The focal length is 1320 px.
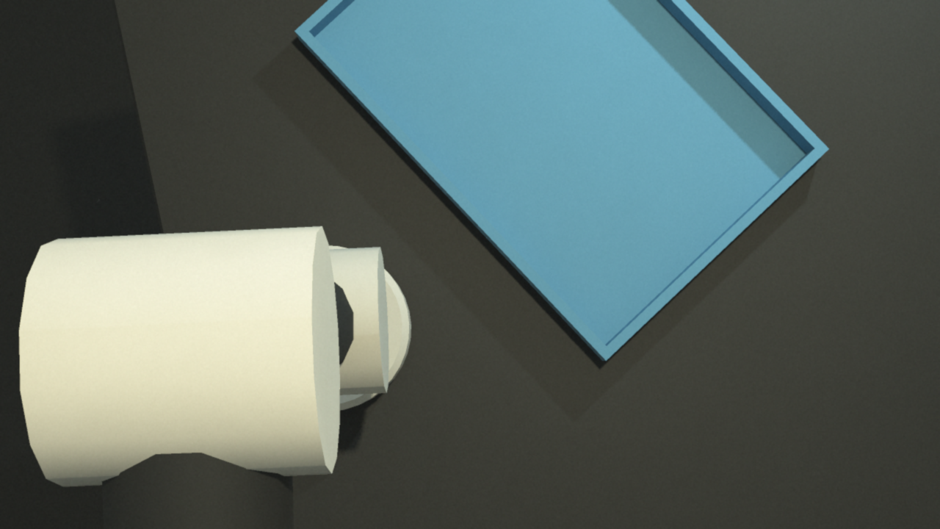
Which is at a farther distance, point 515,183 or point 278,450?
point 515,183

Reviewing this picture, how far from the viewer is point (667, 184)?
0.823m

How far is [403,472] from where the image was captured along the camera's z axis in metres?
0.814

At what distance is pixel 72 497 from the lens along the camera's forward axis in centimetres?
170.3

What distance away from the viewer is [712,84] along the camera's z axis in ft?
2.717

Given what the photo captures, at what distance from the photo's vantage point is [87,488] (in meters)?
1.704

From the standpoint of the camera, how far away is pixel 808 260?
82.3 cm

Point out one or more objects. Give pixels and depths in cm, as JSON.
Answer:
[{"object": "tray", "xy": [575, 137], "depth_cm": 82.6}]

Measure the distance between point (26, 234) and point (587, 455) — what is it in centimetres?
113.4

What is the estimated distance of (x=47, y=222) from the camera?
1.729 meters

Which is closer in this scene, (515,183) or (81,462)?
(81,462)

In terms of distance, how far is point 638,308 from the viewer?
0.818 metres

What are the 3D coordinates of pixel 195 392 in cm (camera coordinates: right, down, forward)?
(-7.7, 3.6, 36.9)

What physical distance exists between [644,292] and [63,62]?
3.820 feet

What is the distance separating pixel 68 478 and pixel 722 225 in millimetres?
522

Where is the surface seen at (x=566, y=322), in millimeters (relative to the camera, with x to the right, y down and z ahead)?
(60, 36, 817)

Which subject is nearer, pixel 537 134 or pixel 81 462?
pixel 81 462

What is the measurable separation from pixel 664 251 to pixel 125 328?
1.647ft
